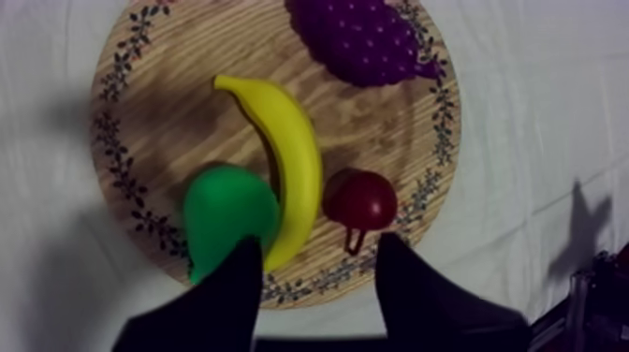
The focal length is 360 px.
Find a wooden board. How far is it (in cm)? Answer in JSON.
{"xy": [178, 102], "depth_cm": 26.9}
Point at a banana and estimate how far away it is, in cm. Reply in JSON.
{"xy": [285, 178], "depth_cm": 26.4}
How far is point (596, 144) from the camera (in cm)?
40.9
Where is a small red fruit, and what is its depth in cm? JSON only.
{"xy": [360, 198], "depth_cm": 27.5}
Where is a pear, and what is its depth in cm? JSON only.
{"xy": [226, 214], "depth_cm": 23.4}
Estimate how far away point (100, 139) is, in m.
0.248
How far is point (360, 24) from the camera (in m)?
0.251
